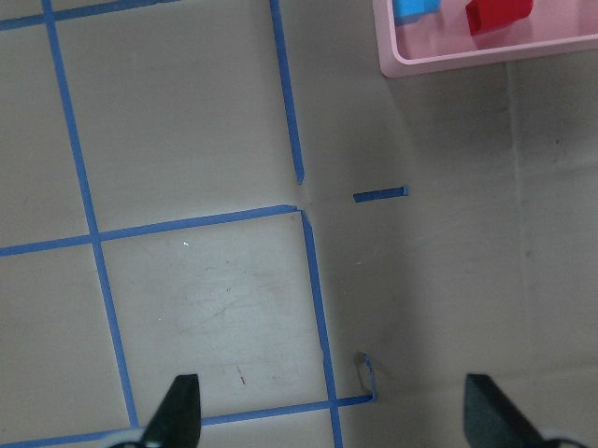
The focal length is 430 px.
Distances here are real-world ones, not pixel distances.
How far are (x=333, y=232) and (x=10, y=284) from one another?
1.232ft

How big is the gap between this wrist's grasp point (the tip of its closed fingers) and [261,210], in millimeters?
340

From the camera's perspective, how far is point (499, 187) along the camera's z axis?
0.483m

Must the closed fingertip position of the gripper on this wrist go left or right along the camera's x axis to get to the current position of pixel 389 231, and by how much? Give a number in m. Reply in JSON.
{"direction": "right", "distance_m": 0.087}

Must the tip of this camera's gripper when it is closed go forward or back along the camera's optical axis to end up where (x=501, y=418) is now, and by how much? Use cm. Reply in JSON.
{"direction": "back", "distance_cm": 4.3}

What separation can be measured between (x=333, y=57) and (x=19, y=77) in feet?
1.116

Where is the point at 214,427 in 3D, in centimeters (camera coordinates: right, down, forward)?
(-10.5, 24.2, 52.1)

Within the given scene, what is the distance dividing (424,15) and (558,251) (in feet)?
0.990

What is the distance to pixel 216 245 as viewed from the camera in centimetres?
49.2

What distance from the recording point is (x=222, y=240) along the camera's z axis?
491 mm

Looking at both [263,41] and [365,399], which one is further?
[365,399]

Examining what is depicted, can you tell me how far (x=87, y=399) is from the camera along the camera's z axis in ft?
1.695

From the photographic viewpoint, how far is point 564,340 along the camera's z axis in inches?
19.95

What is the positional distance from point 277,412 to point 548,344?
329 mm

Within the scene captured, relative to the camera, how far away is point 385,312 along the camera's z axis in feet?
1.648

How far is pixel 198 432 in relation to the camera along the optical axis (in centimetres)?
14.6

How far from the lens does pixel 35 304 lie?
50.1cm

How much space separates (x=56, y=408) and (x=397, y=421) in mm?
410

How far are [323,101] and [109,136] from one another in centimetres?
23.8

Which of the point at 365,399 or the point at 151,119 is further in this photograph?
the point at 365,399

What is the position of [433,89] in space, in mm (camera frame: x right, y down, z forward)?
(143, -148, 470)

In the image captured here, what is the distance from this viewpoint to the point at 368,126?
1.557ft

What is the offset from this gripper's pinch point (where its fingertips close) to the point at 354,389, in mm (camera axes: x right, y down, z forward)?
(51, 137, 354)

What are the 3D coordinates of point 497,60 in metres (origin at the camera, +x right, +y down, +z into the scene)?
(0.191, -0.162, 0.421)
